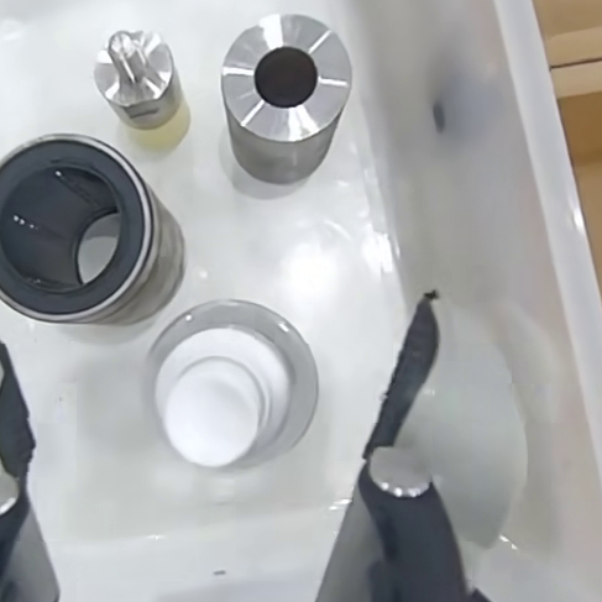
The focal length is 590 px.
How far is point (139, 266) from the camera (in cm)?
15.8
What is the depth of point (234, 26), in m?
0.222
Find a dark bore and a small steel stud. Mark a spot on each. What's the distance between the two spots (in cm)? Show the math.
Dark bore: pixel (283, 93), depth ≈ 17.3 cm
Small steel stud: pixel (140, 82), depth ≈ 17.9 cm
Offset across the image ≈ 4.4 cm
Depth offset = 17.9 - 17.3 = 0.6 cm
Straight-line distance = sqrt(offset across the image^2 + depth offset^2) = sqrt(4.4^2 + 0.6^2) = 4.4 cm
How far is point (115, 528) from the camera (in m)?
0.231
